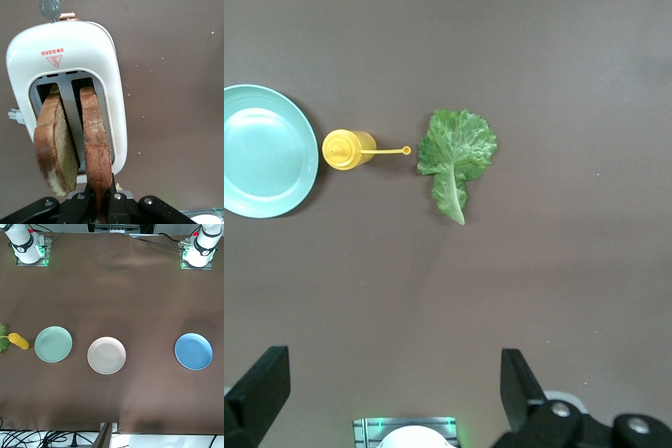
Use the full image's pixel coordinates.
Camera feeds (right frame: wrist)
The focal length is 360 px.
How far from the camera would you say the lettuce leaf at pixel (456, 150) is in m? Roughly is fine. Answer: 0.55 m
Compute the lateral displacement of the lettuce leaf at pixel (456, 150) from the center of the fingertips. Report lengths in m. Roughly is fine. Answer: Right 0.07 m
